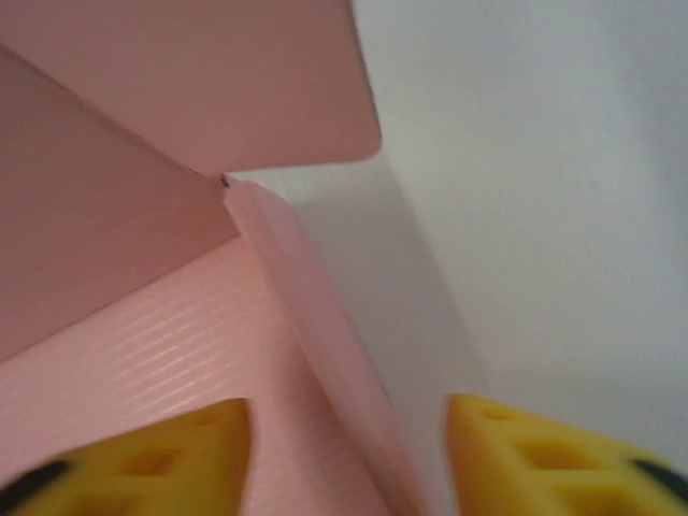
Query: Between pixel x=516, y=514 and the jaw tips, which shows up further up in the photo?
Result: the jaw tips
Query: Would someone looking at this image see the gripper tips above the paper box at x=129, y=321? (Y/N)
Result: N
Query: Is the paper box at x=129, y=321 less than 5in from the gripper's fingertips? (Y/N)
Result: Y
